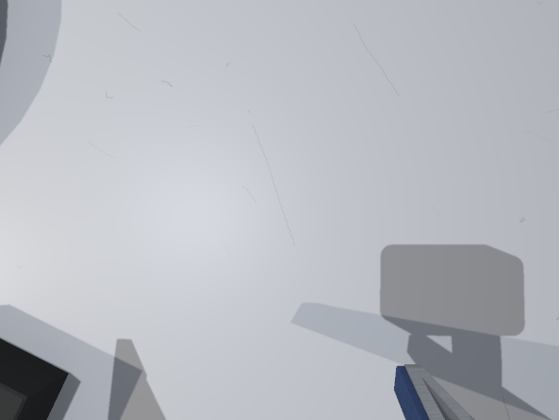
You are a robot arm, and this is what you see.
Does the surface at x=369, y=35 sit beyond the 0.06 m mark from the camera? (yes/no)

Yes

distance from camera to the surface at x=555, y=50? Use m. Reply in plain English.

The range from the camera to the surface at x=555, y=50 is 0.146 m.

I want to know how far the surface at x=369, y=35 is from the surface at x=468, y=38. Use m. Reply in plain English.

The estimated distance from the surface at x=468, y=38 to the surface at x=369, y=35 is 0.042 m.

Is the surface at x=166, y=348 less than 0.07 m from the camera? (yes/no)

No

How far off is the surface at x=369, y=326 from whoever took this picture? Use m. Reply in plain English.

In camera coordinates, the surface at x=369, y=326 has a depth of 0.139 m.

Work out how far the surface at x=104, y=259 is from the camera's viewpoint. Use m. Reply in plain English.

The surface at x=104, y=259 appears at a camera distance of 0.147 m.

